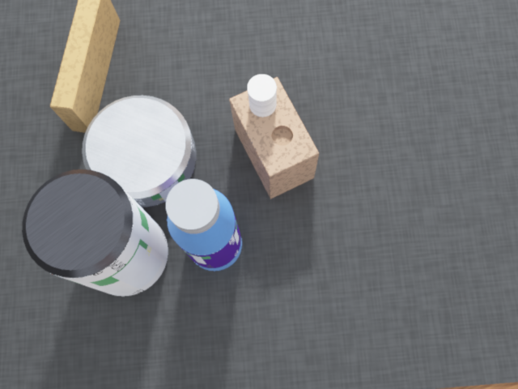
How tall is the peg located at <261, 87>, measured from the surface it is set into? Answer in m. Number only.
0.03
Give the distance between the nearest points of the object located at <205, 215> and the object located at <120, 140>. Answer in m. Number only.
0.03
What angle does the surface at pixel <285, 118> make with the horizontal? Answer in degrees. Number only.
0
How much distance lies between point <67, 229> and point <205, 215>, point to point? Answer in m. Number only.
0.08
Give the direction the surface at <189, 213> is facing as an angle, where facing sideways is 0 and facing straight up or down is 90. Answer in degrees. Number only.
90
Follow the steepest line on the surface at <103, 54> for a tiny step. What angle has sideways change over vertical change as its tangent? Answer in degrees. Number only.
0
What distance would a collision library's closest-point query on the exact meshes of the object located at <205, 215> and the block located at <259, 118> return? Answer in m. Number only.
0.04
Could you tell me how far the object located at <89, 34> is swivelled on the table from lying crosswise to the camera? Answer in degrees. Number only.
81
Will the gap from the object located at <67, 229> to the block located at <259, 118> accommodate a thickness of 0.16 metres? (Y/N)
N
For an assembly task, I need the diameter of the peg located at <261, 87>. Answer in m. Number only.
0.02
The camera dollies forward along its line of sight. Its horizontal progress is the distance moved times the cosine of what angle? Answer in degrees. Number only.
75
